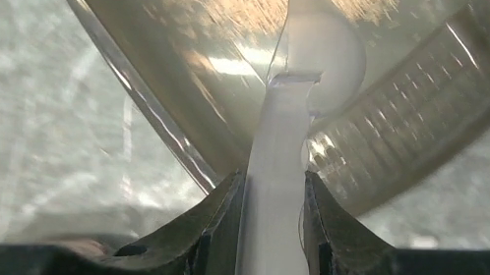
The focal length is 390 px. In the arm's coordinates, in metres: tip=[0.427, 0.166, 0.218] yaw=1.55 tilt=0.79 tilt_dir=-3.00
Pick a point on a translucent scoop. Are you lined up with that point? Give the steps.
Translucent scoop: at (318, 63)
Where the gripper would land if lowered vertically: (273, 180)
Error right in the image ≈ 0.014 m
Error up in the image ≈ 0.047 m
Image right, in the arm's axes = (cos(yaw), sin(yaw)) = (cos(1.55), sin(1.55)) = (0.021, 1.000)
Image up, in the arm's axes = (-sin(yaw), cos(yaw)) = (-1.000, 0.021)
Move = error right · image right + error up · image up = 0.014 · (0.021, 1.000) + 0.047 · (-1.000, 0.021) = (-0.047, 0.015) m
New position = tip + move = (0.427, 0.166) + (-0.047, 0.015) = (0.380, 0.181) m
Length of the move = √((-0.047)² + 0.015²) = 0.049 m
Lined up (within 0.02 m)? 0.049 ≥ 0.02, so no
